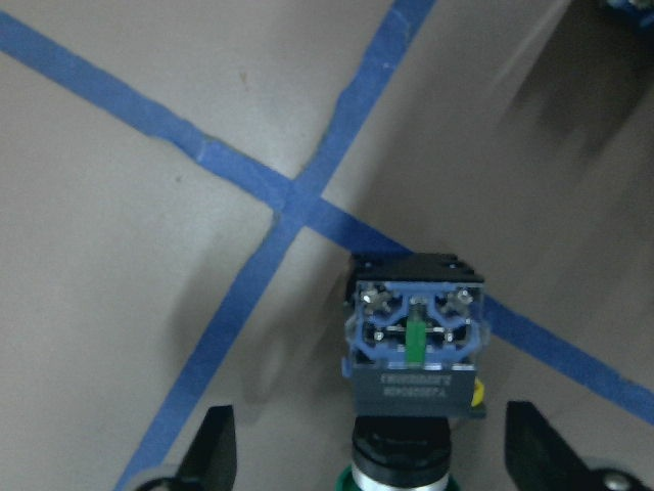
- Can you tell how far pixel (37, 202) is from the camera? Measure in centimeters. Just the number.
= 14.3
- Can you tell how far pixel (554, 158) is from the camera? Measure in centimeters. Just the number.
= 14.0
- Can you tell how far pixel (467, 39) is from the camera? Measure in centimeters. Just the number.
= 13.2
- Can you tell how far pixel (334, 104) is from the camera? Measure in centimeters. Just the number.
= 13.6
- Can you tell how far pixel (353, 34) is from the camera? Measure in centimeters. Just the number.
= 13.1
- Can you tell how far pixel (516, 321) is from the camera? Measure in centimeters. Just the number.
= 15.4
